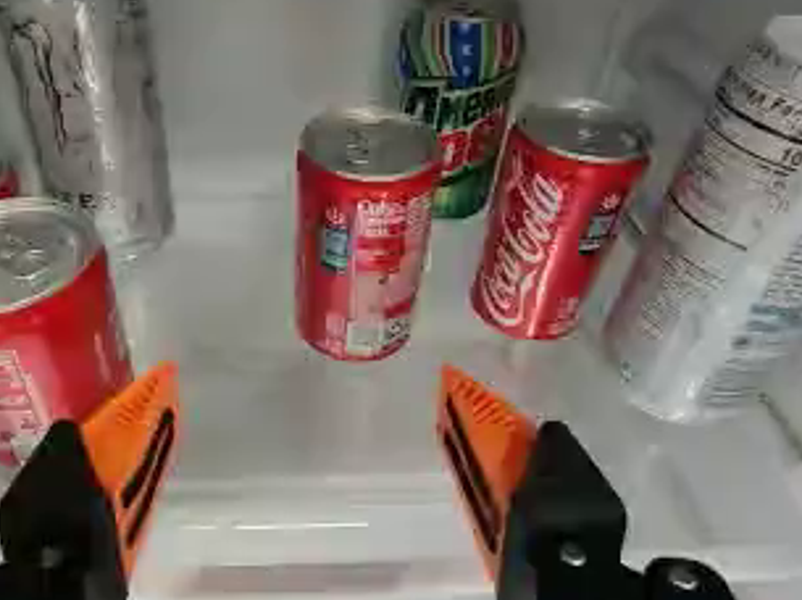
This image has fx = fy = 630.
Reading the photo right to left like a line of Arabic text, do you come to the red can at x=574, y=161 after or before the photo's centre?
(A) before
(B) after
A
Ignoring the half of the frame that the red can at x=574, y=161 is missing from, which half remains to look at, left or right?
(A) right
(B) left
A
